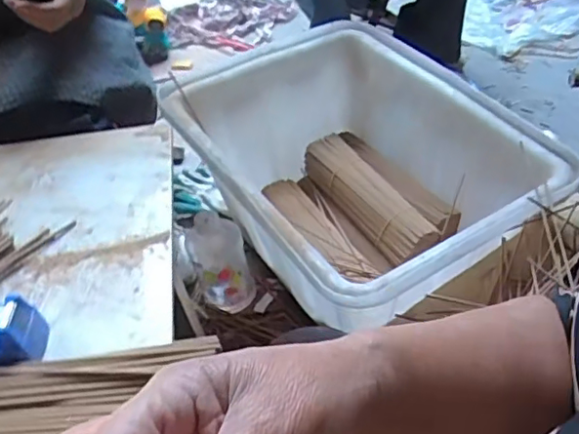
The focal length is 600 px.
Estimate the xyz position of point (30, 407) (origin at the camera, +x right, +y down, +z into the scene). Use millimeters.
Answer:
(-196, 146, 469)

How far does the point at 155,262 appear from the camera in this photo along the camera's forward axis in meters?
0.58

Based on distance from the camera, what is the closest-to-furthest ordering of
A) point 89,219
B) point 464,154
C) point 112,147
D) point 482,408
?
point 482,408, point 89,219, point 112,147, point 464,154

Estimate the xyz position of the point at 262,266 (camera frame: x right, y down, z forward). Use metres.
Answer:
(-0.048, 0.092, 1.093)

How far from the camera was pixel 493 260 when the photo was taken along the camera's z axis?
31.94 inches

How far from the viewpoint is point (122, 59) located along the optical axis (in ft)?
3.19

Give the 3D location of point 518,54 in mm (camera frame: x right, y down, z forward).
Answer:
(605, -429, 1537)

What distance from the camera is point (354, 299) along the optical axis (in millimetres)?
673

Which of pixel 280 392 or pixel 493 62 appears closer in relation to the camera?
pixel 280 392

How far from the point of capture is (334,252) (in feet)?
3.21

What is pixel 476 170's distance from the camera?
0.96m

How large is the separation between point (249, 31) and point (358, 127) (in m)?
0.72

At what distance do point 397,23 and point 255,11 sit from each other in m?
0.49

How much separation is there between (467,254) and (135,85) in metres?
0.56

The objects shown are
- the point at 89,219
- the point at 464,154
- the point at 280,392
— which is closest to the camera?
the point at 280,392

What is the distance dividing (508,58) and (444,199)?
708mm

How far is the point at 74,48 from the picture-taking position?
0.87 metres

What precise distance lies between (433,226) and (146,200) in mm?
486

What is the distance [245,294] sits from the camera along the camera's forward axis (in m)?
1.04

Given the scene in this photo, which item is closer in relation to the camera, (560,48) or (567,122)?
(567,122)

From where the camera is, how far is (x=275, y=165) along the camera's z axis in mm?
1223

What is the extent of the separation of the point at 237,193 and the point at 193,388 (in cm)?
59.8

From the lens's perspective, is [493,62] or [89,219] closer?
[89,219]
